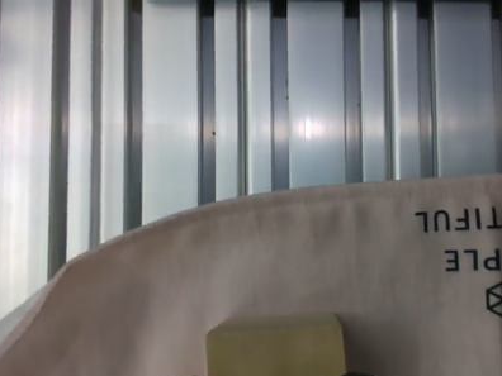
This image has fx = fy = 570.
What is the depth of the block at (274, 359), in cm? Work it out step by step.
Physical span ≈ 5.7 cm
Edges: (208, 364), (343, 354)
Apparent span = √((343 - 208)² + (364 - 354)²) = 135 px
Distance from the camera = focal length · physical span / apparent span = 570 · 5.7 / 135 = 24.1 cm
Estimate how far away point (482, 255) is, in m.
0.294
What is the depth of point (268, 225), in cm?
29.8
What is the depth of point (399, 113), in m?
0.310
